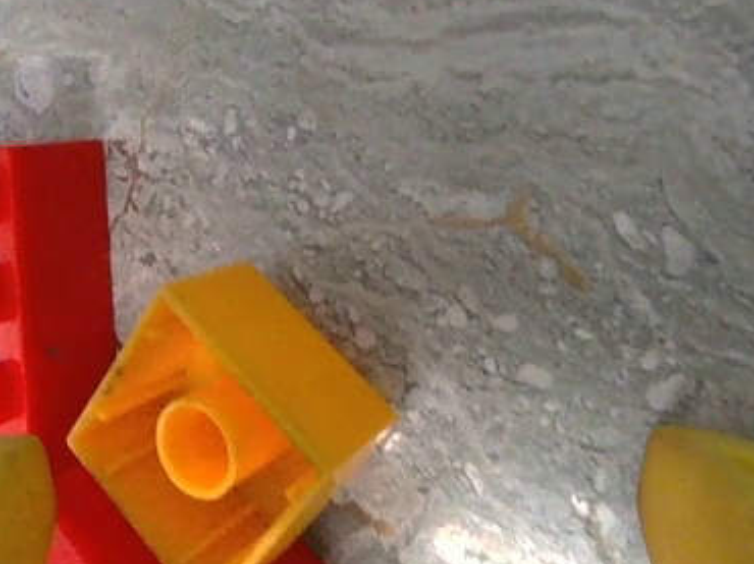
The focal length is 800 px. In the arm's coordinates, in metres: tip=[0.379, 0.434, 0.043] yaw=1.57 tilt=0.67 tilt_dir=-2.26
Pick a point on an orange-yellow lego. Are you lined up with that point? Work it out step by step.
Orange-yellow lego: at (231, 434)
Going straight down, the gripper lands at: (383, 446)
Gap right in the image ≈ -0.015 m
Gap up in the image ≈ 0.002 m
Image right, in the arm's axes = (cos(yaw), sin(yaw)) = (cos(1.57), sin(1.57)) = (0.001, 1.000)
Image up, in the arm's axes = (-sin(yaw), cos(yaw)) = (-1.000, 0.001)
Move = gap right * image right + gap up * image up = -0.015 * (0.001, 1.000) + 0.002 * (-1.000, 0.001) = (-0.002, -0.015) m
Target = tip + move = (0.379, 0.434) + (-0.002, -0.015) = (0.377, 0.419) m
Length of the move = sqrt((-0.002)^2 + (-0.015)^2) = 0.015 m
Lined up (within 0.02 m)? 0.015 < 0.02, so yes
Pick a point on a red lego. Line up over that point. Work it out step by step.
Red lego: at (1, 282)
Going straight down, the gripper lands at: (383, 446)
Gap right in the image ≈ -0.061 m
Gap up in the image ≈ 0.018 m
Image right, in the arm's axes = (cos(yaw), sin(yaw)) = (cos(1.57), sin(1.57)) = (0.001, 1.000)
Image up, in the arm's axes = (-sin(yaw), cos(yaw)) = (-1.000, 0.001)
Move = gap right * image right + gap up * image up = -0.061 * (0.001, 1.000) + 0.018 * (-1.000, 0.001) = (-0.018, -0.061) m
Target = tip + move = (0.379, 0.434) + (-0.018, -0.061) = (0.361, 0.373) m
Length of the move = sqrt((-0.018)^2 + (-0.061)^2) = 0.064 m
Lined up already (within 0.02 m)? 0.064 >= 0.02, so no
